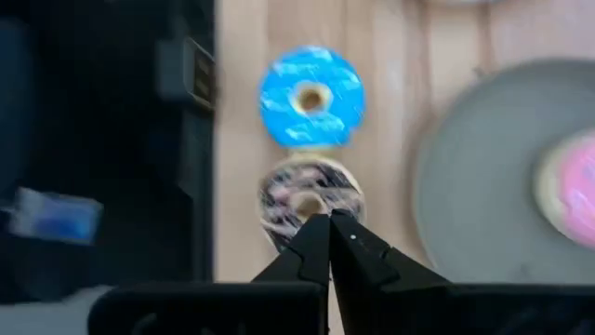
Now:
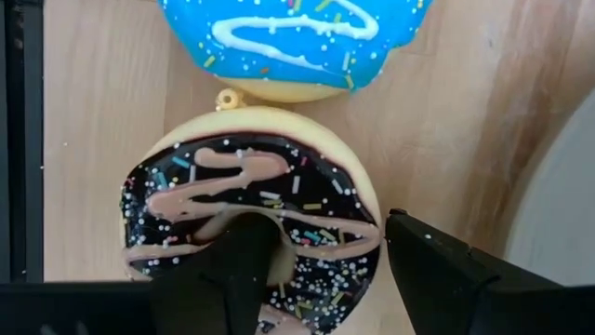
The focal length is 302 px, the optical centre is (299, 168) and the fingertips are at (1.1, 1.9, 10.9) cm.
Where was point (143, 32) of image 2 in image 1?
[255, 135]
